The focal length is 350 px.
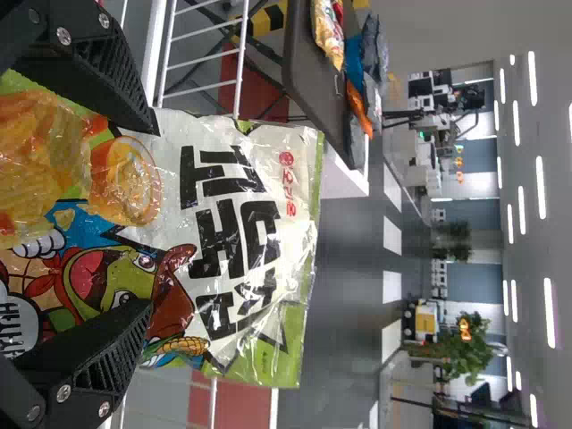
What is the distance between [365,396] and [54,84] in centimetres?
507.5

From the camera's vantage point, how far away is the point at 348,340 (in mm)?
3876

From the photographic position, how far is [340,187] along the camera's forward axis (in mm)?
2100

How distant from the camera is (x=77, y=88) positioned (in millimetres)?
118

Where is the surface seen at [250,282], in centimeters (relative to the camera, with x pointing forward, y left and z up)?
(17.7, 2.0, -3.5)

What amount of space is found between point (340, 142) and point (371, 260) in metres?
3.53

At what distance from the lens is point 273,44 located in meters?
2.06

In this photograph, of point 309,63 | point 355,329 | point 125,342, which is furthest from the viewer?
point 355,329

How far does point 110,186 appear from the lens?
15.9 cm

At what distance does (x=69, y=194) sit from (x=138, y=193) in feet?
0.09

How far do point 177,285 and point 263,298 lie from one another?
1.75 inches

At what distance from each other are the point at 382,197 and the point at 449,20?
355.6 centimetres

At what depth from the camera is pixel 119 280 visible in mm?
160

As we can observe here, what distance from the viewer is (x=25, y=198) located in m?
0.15

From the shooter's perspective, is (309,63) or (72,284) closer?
(72,284)

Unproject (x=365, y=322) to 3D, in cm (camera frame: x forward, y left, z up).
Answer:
(443.9, -95.9, -139.0)

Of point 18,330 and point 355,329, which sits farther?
point 355,329

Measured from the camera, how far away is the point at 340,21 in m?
1.24

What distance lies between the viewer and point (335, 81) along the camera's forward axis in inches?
51.03

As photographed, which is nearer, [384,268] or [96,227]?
[96,227]

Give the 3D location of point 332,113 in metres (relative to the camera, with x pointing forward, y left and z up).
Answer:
(1.287, -0.157, 0.361)

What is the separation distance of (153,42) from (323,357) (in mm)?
3396

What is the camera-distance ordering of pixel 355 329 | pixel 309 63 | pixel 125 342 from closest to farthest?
pixel 125 342 → pixel 309 63 → pixel 355 329
